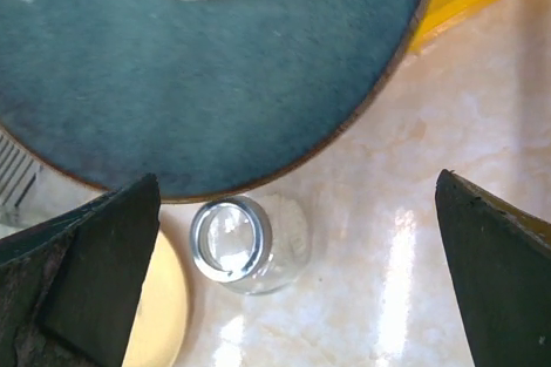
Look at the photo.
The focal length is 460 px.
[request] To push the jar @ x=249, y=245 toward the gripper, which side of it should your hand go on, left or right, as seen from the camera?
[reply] left
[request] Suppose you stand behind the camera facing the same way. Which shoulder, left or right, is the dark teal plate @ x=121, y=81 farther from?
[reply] right
